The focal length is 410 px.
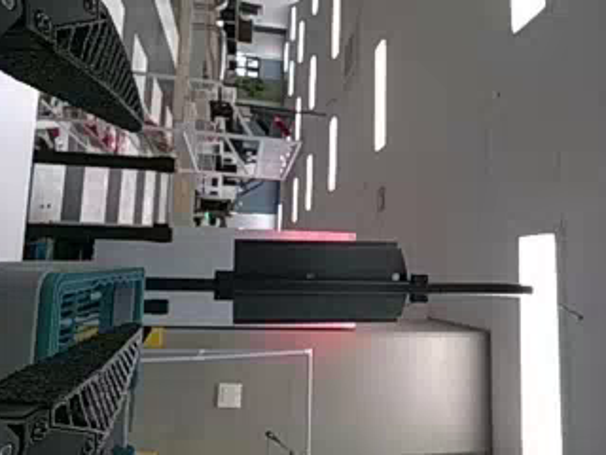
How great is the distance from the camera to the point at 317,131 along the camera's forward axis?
6.628 metres

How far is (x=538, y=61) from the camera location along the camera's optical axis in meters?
2.248

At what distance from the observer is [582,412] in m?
1.801

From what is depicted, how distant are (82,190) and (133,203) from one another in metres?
1.306

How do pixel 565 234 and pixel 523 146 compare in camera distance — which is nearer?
pixel 565 234

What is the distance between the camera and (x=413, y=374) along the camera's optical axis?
2376 mm

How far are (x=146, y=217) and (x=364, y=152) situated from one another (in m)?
2.694

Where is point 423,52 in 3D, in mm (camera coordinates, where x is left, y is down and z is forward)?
(-1086, -1584, 3678)

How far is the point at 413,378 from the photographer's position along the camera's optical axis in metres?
2.374

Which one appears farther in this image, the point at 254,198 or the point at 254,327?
the point at 254,198

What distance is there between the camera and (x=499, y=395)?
235.2 centimetres

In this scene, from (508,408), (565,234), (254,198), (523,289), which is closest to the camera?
(523,289)

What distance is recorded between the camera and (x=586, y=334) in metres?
1.818

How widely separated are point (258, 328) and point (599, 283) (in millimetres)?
1656

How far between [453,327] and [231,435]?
151.0 centimetres

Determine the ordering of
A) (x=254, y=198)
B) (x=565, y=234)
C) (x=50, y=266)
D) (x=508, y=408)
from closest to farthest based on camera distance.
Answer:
(x=50, y=266)
(x=565, y=234)
(x=508, y=408)
(x=254, y=198)

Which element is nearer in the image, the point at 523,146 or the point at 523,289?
the point at 523,289

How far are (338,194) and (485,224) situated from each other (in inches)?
132.46

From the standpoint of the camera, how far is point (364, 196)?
15.809ft

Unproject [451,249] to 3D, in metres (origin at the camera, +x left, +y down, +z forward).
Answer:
(-1.079, 0.157, 2.975)

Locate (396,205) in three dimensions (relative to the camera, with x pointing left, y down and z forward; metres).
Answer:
(-0.903, -0.211, 3.956)

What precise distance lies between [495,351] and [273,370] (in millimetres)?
1310

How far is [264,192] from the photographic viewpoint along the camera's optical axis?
20.536ft
